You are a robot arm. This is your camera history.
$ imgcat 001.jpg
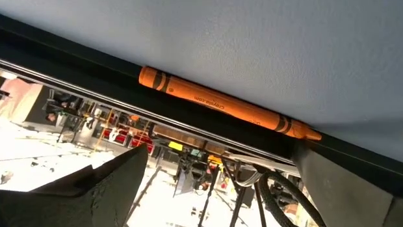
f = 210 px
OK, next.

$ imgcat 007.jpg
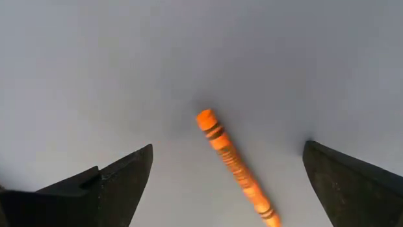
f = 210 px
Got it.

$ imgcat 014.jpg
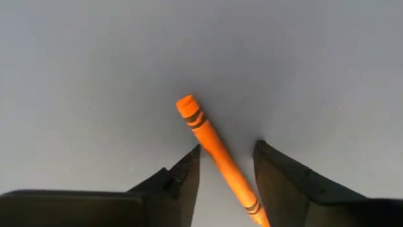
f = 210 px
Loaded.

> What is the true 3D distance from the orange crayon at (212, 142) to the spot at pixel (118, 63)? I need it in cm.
Just about 5 centimeters.
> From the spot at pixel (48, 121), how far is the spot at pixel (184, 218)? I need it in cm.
I get 8 centimeters.
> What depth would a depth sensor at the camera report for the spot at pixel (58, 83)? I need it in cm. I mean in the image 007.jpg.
Around 12 centimeters.
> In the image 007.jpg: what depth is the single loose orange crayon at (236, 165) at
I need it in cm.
I'd estimate 12 centimeters.
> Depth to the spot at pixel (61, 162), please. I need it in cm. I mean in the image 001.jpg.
About 346 centimeters from the camera.
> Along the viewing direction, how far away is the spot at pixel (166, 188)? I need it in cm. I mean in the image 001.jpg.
That's 297 centimeters.
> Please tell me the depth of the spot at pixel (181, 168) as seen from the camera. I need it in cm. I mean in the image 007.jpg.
Maybe 13 centimeters.
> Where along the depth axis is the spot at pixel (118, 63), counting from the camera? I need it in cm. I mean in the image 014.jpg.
9 centimeters or so.
